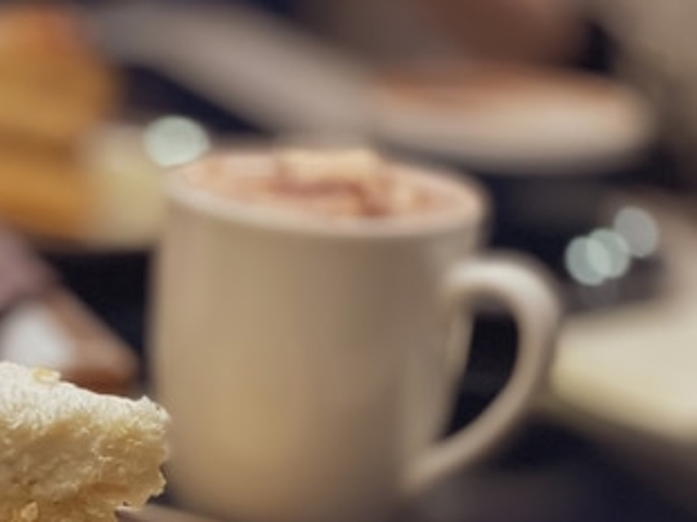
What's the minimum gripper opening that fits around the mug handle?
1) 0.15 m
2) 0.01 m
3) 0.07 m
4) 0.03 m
4

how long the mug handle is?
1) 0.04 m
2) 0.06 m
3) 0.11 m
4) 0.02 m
2

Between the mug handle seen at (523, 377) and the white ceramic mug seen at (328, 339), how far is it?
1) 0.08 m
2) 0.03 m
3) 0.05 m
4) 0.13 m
3

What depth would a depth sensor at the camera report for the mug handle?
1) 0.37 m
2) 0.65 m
2

